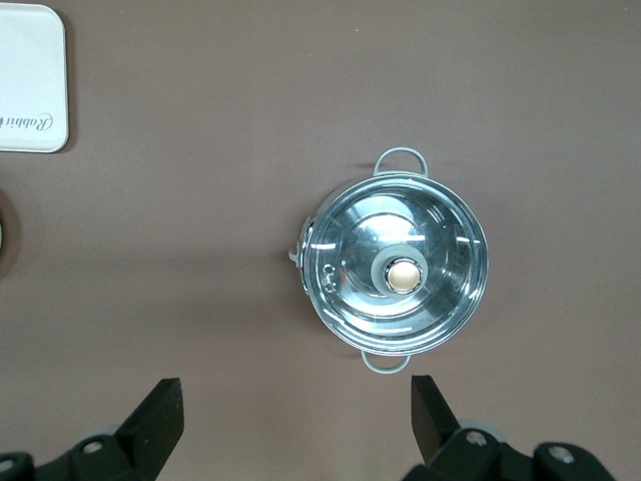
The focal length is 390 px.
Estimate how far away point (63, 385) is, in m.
0.669
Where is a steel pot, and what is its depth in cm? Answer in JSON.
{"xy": [397, 266], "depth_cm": 46.2}
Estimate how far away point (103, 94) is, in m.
0.612
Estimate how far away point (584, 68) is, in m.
0.606
